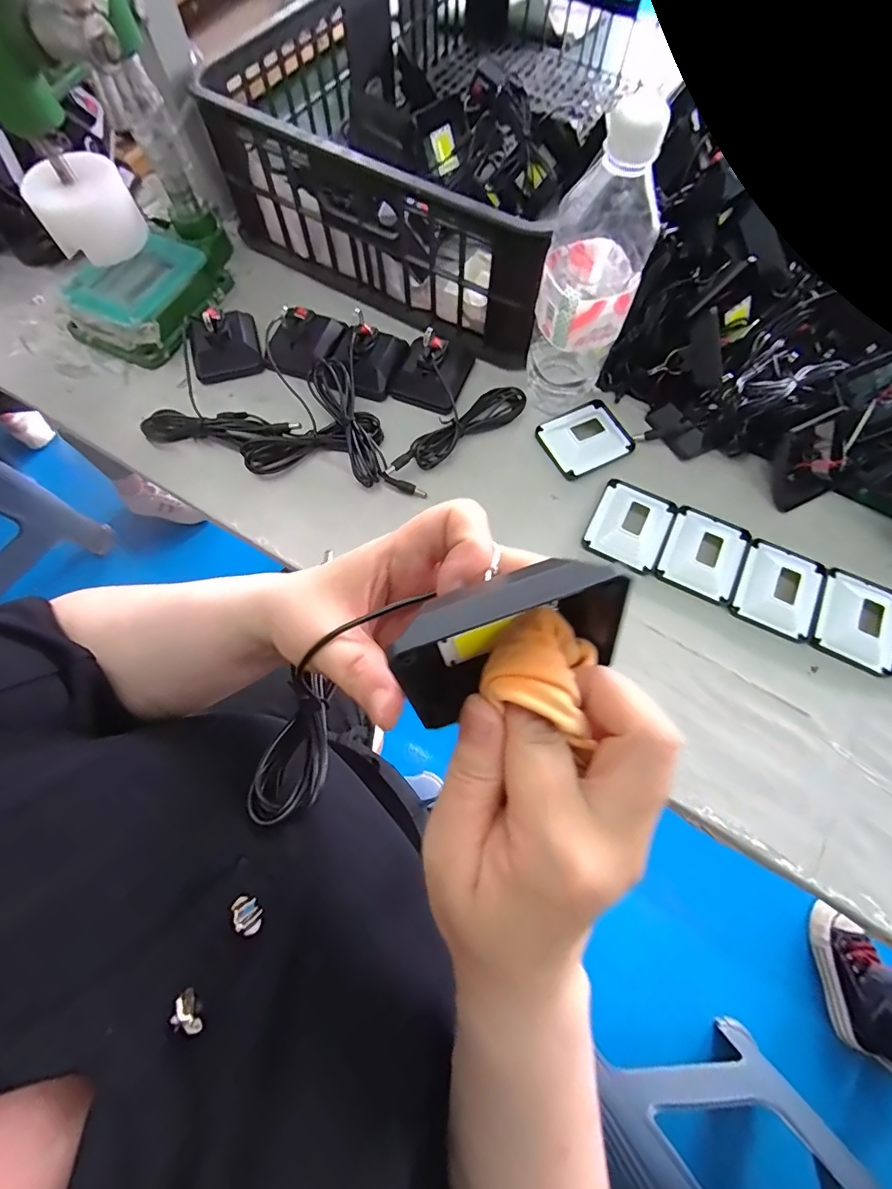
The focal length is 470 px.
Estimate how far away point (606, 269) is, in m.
0.340
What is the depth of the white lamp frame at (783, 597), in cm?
40.5
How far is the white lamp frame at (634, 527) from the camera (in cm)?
42.4
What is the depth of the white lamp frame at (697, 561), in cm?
41.5
